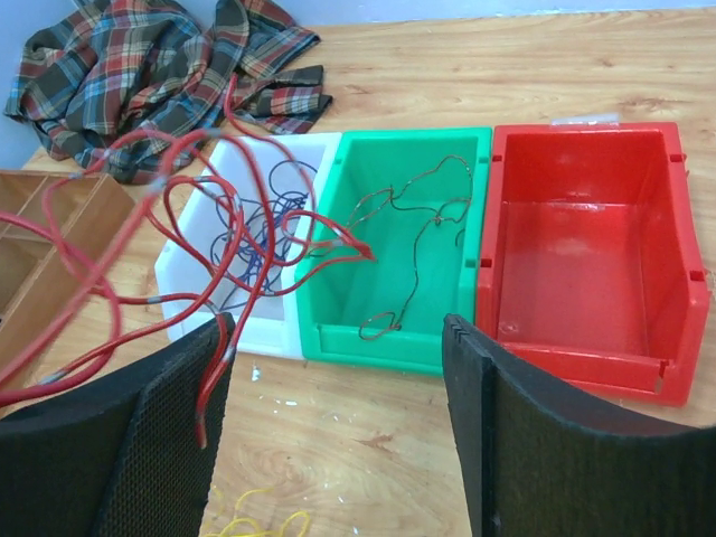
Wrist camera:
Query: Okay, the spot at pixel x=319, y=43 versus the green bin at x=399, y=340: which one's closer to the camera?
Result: the green bin at x=399, y=340
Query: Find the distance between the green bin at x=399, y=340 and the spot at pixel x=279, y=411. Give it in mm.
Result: 115 millimetres
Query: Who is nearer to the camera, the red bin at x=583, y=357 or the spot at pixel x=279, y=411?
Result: the red bin at x=583, y=357
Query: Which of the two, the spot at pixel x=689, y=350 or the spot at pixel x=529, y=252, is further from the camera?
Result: the spot at pixel x=529, y=252
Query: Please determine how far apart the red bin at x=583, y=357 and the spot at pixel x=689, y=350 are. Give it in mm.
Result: 54 millimetres
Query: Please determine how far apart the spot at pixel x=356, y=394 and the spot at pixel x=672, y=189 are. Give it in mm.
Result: 249 millimetres
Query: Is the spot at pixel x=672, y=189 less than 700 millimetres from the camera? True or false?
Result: true
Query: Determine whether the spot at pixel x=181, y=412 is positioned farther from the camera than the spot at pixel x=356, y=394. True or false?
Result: false
